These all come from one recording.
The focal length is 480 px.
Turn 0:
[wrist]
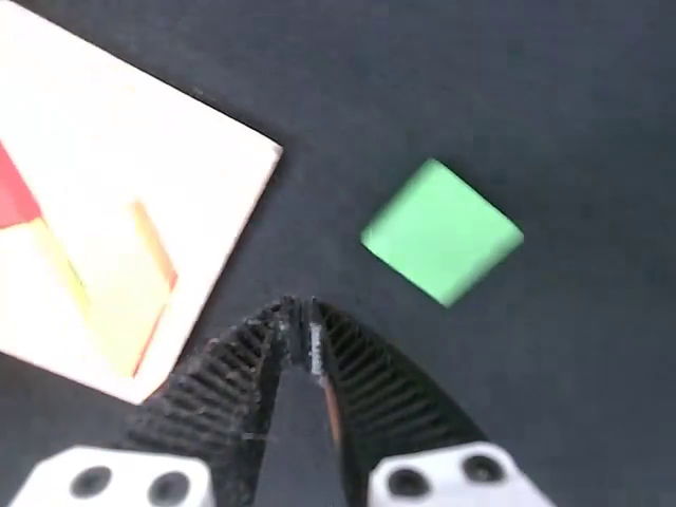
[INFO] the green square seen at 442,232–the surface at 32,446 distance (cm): 20.8
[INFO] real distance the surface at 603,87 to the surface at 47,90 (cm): 17.3
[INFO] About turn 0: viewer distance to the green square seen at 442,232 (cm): 16.2
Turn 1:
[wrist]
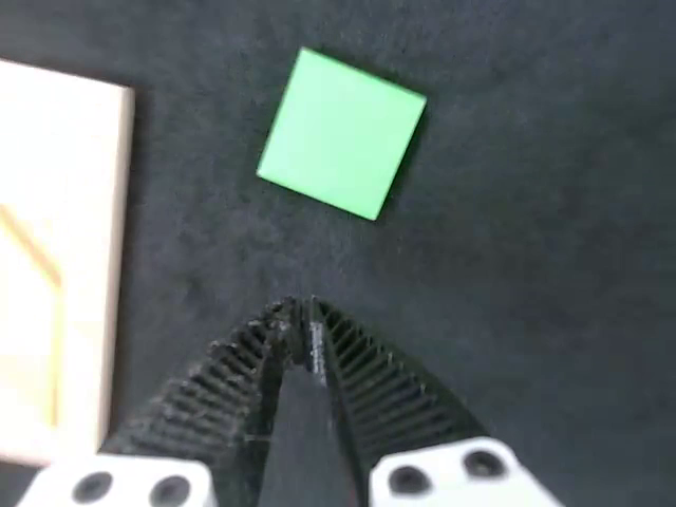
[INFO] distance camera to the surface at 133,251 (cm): 15.2
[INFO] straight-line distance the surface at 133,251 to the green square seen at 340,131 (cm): 7.6
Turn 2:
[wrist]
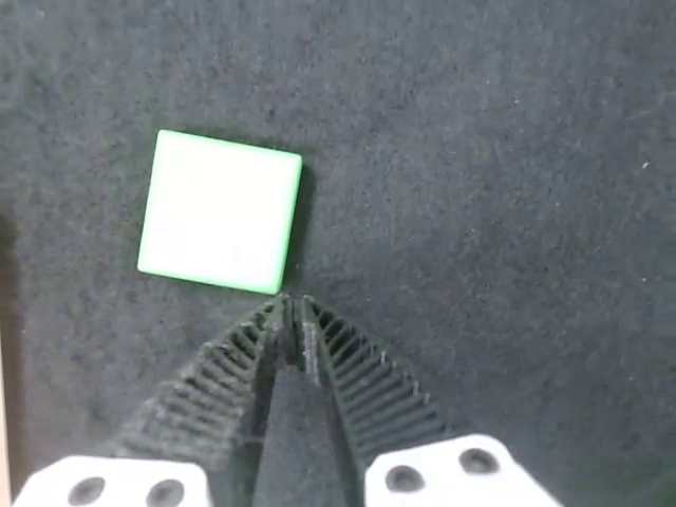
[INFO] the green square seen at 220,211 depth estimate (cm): 12.0
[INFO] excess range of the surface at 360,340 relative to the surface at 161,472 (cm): 3.8
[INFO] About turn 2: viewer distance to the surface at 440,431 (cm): 8.6
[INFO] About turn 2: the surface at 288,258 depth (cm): 13.1
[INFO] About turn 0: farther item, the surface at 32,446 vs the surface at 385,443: surface at 32,446
